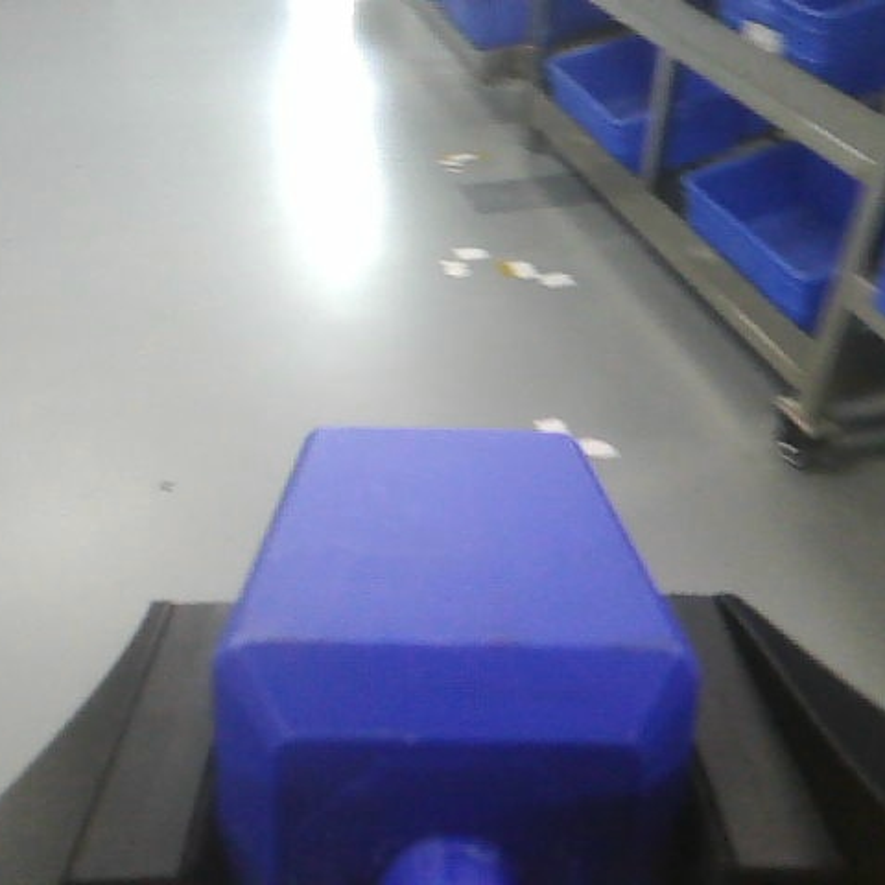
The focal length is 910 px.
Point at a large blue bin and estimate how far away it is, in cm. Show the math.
Location: (454, 659)
Endpoints: (216, 657), (692, 657)
Apparent size = 692 - 216 = 476 px
Real size ≈ 4.4 cm
Distance = focal length * real size / apparent size = 910 * 4.4 / 476 = 8.4 cm
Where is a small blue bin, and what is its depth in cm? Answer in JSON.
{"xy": [773, 207], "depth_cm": 190.1}
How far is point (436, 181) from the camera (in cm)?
238.3
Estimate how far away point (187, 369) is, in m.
1.761
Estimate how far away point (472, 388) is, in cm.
177.3
